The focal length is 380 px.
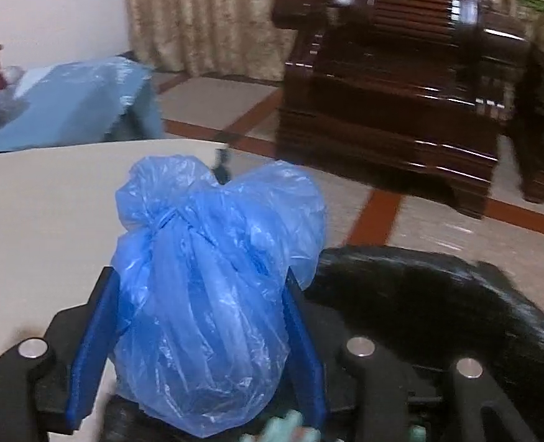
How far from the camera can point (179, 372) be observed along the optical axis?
0.311ft

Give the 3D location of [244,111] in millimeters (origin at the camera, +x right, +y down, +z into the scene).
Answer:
(-131, -542, 1844)

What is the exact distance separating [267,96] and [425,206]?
3.716 feet

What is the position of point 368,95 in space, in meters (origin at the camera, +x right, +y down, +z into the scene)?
(0.319, -0.384, 1.140)

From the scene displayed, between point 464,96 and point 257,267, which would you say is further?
point 464,96

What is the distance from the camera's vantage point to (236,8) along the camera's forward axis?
1979 millimetres

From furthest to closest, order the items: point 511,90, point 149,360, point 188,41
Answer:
point 188,41 → point 511,90 → point 149,360

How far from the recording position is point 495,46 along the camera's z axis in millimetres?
867

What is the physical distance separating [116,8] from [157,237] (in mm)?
2687

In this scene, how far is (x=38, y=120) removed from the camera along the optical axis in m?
0.643

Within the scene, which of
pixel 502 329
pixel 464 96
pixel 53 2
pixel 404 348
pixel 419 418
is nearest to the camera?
pixel 419 418

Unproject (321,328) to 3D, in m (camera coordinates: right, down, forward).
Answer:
(0.013, 0.027, 0.094)

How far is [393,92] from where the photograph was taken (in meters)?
1.098

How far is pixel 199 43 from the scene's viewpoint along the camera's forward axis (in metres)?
2.196

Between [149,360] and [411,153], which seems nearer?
[149,360]

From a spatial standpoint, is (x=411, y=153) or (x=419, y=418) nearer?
(x=419, y=418)

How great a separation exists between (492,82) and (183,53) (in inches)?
76.40

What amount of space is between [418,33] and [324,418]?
1.698m

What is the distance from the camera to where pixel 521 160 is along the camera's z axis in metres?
1.356

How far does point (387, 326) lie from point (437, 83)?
1.095 metres

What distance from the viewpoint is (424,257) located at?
0.309 meters

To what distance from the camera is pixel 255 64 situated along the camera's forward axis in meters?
2.161

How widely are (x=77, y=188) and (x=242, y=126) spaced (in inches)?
51.51
